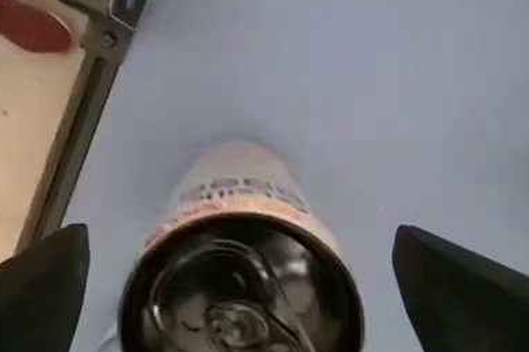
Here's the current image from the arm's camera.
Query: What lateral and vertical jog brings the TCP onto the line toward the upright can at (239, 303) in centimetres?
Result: 0.3 centimeters to the left, then 0.6 centimeters down
